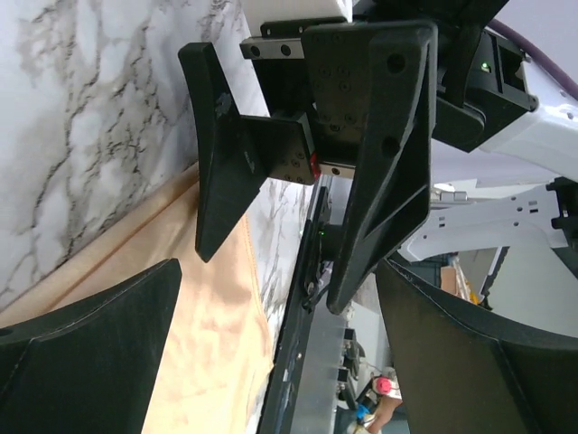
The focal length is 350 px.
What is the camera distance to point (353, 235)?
160mm

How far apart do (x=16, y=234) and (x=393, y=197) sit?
16.2cm

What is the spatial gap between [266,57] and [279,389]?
1.351 ft

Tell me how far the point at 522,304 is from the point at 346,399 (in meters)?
2.158

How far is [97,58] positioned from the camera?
0.531ft

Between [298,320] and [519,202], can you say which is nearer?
[519,202]

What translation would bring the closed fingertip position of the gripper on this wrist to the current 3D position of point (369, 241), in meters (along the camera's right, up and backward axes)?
(0.045, 0.009, -0.025)

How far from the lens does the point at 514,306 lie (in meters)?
2.545

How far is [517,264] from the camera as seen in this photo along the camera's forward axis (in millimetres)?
2666

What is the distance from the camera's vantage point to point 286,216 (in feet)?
1.460

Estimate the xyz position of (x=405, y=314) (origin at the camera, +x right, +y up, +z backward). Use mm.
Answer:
(36, -29, -111)

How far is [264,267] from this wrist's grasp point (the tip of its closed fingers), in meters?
0.235

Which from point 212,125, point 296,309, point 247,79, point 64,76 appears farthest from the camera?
point 296,309

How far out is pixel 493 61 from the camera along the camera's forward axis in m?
0.245

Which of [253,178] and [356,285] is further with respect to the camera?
[253,178]

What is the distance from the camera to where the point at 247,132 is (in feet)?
0.742

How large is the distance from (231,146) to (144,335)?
13.3cm

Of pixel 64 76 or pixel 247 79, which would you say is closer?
pixel 64 76

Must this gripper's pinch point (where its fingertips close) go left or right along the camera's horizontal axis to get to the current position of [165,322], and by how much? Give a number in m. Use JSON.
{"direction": "left", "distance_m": 0.040}

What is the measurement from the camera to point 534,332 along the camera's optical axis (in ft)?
0.241

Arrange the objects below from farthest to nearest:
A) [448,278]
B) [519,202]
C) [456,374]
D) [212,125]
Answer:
[448,278]
[519,202]
[212,125]
[456,374]

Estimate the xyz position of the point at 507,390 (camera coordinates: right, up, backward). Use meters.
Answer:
(0.036, -0.028, -0.058)

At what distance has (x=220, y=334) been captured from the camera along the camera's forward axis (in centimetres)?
28.7

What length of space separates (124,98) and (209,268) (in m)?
0.134

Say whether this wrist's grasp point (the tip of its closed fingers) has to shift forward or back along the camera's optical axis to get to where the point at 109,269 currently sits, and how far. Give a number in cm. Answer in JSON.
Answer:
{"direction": "forward", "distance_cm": 2.6}

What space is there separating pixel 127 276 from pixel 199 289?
73 mm

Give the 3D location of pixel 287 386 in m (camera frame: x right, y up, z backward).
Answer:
(-0.005, -0.225, -0.479)
